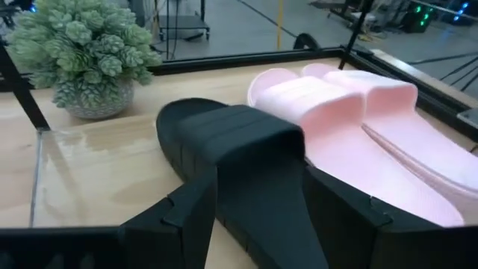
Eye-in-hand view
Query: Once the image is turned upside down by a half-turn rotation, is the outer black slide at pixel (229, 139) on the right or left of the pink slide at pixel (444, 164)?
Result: right
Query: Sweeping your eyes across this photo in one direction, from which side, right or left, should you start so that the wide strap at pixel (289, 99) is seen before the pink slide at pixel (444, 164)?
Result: left
